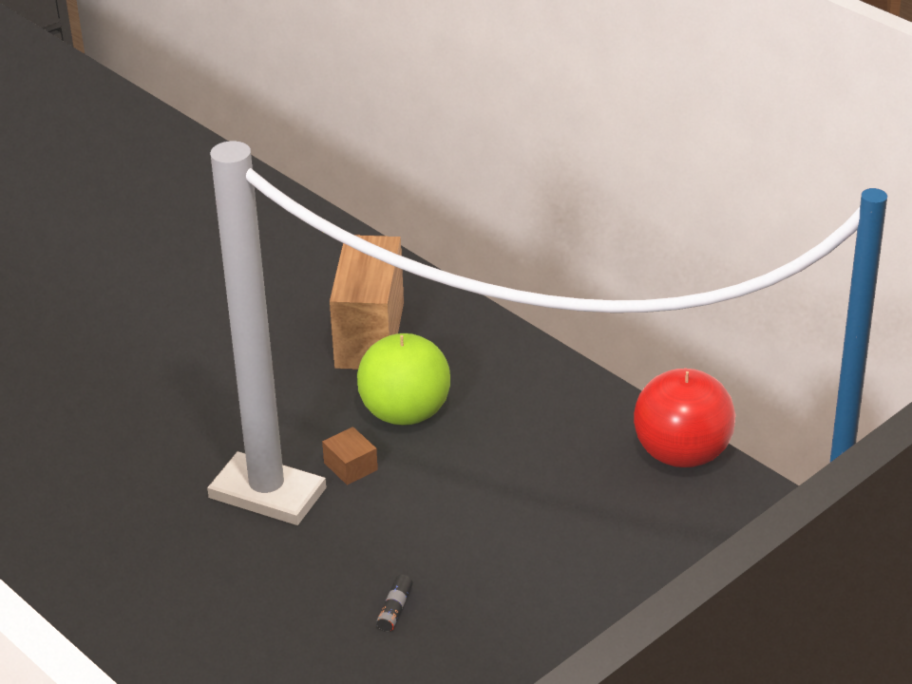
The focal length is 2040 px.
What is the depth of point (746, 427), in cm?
229.9
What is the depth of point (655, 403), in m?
1.68
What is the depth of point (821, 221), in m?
2.06
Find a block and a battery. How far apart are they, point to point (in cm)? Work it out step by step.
Block: at (350, 455), depth ≈ 170.7 cm
Battery: at (394, 602), depth ≈ 158.5 cm
Gap across the image ≈ 11.5 cm
Depth gap = 170.7 - 158.5 = 12.2 cm
Straight-line distance = √(gap across the image² + depth gap²) = √(11.5² + 12.2²) = 16.8 cm
